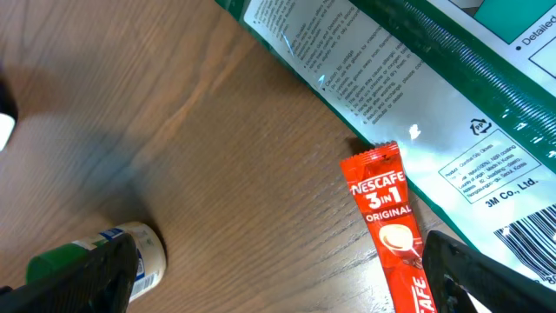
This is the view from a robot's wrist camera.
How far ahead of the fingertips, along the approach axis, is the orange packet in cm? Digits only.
7

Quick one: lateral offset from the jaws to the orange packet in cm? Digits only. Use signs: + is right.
+6

